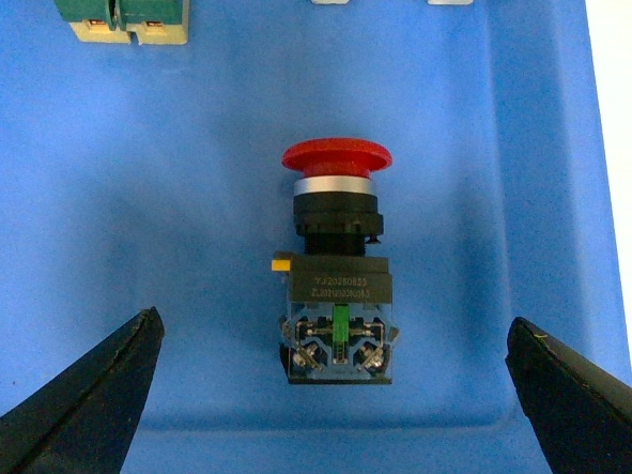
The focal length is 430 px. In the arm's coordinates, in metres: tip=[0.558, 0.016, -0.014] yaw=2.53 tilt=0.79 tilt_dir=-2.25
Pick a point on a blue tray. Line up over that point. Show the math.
Blue tray: at (77, 227)
Where the gripper would land: (311, 318)
Error right in the image ≈ -0.085 m
Error up in the image ≈ 0.032 m
Image right, in the arm's axes = (cos(yaw), sin(yaw)) = (cos(2.53), sin(2.53)) = (-0.819, 0.574)
Image up, in the arm's axes = (-sin(yaw), cos(yaw)) = (-0.574, -0.819)
Move = error right * image right + error up * image up = -0.085 * (-0.819, 0.574) + 0.032 * (-0.574, -0.819) = (0.051, -0.075) m
Goal = tip + move = (0.558, 0.016) + (0.051, -0.075) = (0.609, -0.059) m
Length of the move = sqrt(0.051^2 + (-0.075)^2) = 0.091 m
Lined up already (within 0.02 m)? 0.091 >= 0.02, so no
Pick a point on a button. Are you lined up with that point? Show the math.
Button: at (336, 270)
Where the gripper would land: (311, 318)
Error right in the image ≈ 0.007 m
Error up in the image ≈ 0.014 m
Image right, in the arm's axes = (cos(yaw), sin(yaw)) = (cos(2.53), sin(2.53)) = (-0.819, 0.574)
Image up, in the arm's axes = (-sin(yaw), cos(yaw)) = (-0.574, -0.819)
Move = error right * image right + error up * image up = 0.007 * (-0.819, 0.574) + 0.014 * (-0.574, -0.819) = (-0.014, -0.007) m
Goal = tip + move = (0.558, 0.016) + (-0.014, -0.007) = (0.544, 0.009) m
Length of the move = sqrt((-0.014)^2 + (-0.007)^2) = 0.016 m
Lined up (within 0.02 m)? 0.016 < 0.02, so yes
